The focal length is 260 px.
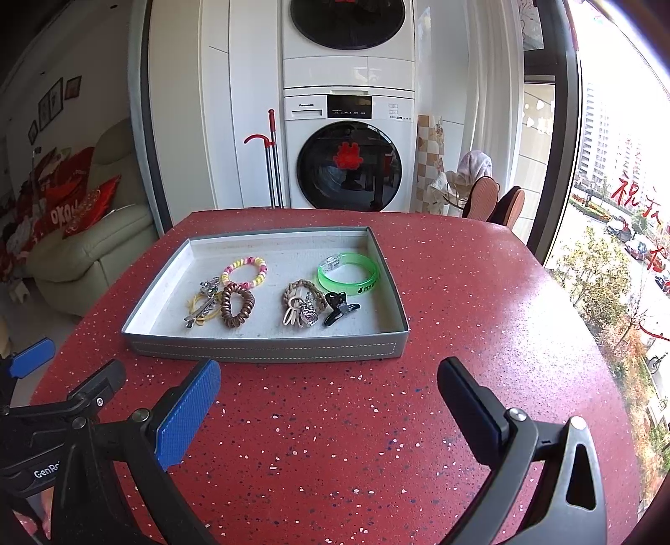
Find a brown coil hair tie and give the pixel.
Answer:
(237, 304)

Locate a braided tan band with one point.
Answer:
(299, 302)

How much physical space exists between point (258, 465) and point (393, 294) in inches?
7.98

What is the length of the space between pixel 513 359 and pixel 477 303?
92 millimetres

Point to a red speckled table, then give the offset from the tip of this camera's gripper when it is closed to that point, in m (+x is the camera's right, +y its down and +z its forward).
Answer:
[377,440], offset (0.036, 0.080, 0.038)

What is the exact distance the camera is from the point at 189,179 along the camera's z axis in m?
0.888

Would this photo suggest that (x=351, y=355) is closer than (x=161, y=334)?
Yes

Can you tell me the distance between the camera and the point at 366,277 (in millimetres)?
322

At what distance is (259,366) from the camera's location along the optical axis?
225mm

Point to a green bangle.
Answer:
(347, 273)

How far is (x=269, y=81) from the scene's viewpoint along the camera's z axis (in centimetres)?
88.0

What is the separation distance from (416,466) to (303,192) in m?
1.227

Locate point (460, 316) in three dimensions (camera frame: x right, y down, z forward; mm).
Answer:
(153, 35, 269)

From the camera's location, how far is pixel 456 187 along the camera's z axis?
87.9 cm

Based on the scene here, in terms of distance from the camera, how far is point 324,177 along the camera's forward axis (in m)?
1.144

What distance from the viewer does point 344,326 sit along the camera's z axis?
0.852 ft

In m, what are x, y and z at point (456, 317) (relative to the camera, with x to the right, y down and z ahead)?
(0.148, 0.036, 0.268)

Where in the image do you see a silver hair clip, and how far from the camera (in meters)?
(201, 308), 0.268 meters

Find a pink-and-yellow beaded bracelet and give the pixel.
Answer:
[244, 272]

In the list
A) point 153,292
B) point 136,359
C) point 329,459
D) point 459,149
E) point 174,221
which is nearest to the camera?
point 329,459

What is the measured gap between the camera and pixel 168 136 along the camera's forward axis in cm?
76.4

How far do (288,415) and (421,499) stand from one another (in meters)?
0.123

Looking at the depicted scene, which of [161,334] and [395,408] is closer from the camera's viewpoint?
[395,408]
